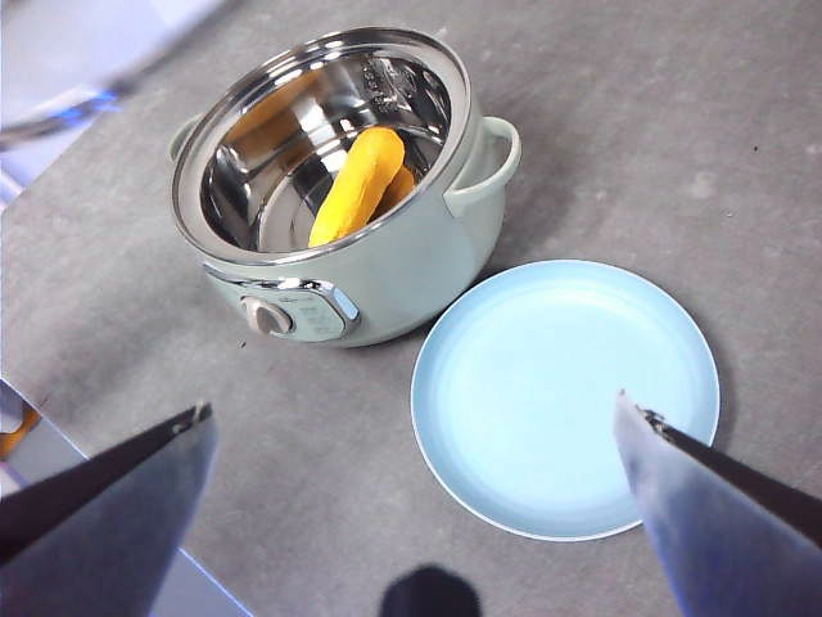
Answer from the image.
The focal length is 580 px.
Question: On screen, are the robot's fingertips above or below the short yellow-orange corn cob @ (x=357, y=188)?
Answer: below

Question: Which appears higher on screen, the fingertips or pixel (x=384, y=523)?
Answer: the fingertips

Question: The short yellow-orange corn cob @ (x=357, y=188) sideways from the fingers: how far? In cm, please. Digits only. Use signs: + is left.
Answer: +5.0

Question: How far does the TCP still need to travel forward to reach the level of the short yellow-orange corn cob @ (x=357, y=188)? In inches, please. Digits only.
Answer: 13.7

